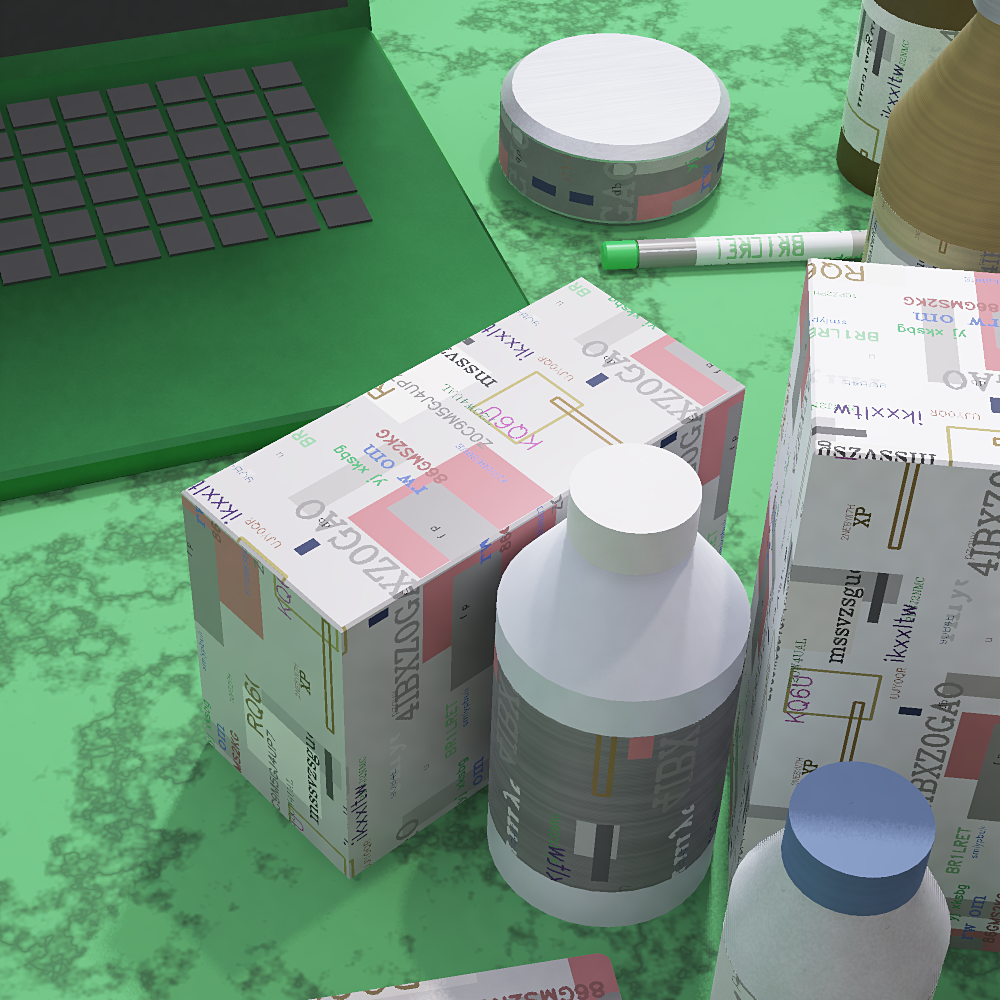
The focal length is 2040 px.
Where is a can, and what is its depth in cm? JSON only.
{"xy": [613, 129], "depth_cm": 73.2}
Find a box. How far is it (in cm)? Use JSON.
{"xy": [417, 555], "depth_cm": 48.5}
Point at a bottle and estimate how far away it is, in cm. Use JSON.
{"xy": [838, 897], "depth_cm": 41.4}
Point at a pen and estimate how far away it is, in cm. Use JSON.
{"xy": [732, 249], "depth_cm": 72.7}
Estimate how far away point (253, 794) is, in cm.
55.1
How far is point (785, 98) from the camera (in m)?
0.82
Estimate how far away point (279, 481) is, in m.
0.50
